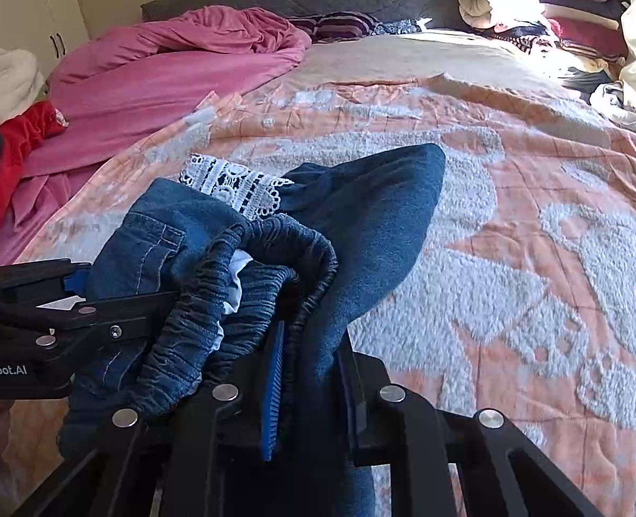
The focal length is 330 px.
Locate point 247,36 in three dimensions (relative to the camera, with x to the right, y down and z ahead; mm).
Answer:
(-209, -670, 804)

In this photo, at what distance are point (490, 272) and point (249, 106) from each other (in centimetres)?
57.2

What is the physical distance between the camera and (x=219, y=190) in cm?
19.1

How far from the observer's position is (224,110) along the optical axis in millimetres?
679

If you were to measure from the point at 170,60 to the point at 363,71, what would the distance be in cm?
49.7

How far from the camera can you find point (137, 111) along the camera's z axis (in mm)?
579

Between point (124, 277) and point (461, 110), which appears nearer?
point (124, 277)

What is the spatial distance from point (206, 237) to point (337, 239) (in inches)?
2.53

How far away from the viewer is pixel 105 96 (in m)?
0.522

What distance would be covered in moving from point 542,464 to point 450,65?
36.96 inches

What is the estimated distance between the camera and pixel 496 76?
2.031 feet

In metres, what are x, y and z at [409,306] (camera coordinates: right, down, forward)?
(0.061, 0.032, 0.213)

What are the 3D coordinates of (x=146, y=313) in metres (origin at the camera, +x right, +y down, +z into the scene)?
(-0.068, 0.023, 0.117)

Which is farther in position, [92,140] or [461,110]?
[92,140]

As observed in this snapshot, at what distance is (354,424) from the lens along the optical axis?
0.073 metres

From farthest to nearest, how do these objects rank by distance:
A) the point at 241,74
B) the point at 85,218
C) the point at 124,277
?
the point at 241,74 → the point at 85,218 → the point at 124,277

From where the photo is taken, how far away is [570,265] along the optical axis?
0.202 metres

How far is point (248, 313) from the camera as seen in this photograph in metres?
0.115

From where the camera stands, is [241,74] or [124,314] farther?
[241,74]

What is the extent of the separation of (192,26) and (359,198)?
837mm

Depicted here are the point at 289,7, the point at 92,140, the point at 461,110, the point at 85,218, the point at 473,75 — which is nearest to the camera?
the point at 85,218

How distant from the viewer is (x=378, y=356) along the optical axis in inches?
7.47

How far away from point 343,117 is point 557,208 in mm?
341
